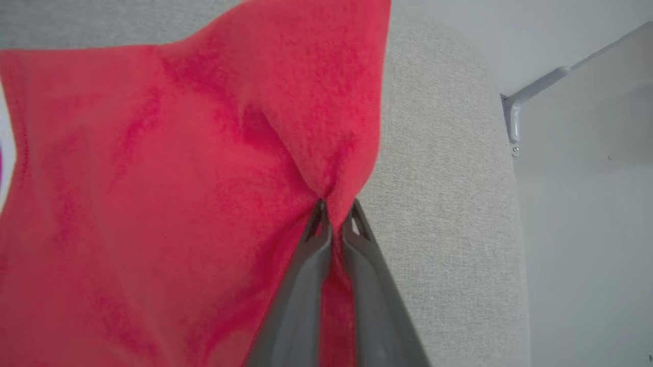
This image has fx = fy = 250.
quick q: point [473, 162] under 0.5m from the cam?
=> yes
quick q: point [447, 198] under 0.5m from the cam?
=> yes
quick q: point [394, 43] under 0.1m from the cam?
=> no
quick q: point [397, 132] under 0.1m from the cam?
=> no
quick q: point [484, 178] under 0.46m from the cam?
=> yes
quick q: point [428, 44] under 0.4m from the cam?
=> yes
